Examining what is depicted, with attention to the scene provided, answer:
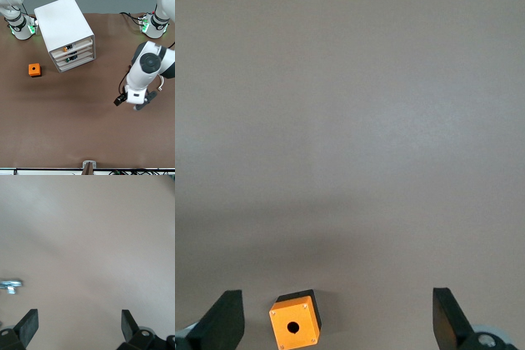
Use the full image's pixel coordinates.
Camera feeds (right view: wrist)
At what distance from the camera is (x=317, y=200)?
2.062ft

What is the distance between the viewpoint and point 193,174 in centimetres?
64.0

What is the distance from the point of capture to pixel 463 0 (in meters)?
0.58

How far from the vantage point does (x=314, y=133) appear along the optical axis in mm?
620

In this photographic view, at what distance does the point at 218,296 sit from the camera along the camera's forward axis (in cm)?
65.4

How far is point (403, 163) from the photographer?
61.3cm

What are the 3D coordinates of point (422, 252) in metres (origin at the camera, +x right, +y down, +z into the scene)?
(0.142, 0.150, 0.623)

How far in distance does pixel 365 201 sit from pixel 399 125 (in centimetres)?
15.9

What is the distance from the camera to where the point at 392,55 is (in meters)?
0.60

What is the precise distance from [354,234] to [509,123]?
1.188 ft

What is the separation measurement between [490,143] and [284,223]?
1.396ft

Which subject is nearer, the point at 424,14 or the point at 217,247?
the point at 424,14

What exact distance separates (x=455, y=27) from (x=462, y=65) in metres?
0.07

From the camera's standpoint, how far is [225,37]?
2.023ft

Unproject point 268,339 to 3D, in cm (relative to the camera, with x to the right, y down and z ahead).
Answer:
(-16.5, 33.4, 65.4)

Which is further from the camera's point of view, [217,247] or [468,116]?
[217,247]

